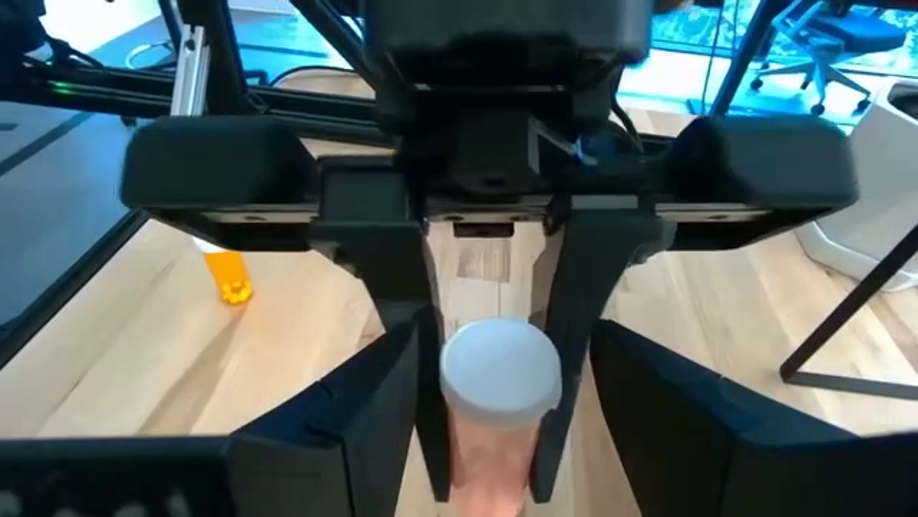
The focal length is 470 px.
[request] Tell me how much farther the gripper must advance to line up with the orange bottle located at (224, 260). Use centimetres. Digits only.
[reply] 19.8
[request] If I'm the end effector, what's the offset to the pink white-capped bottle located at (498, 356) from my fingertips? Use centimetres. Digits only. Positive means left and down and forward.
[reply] +0.4, +0.1, -0.6
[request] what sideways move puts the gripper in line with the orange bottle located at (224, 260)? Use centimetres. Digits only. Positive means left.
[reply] +17.7
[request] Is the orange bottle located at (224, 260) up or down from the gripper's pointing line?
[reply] down
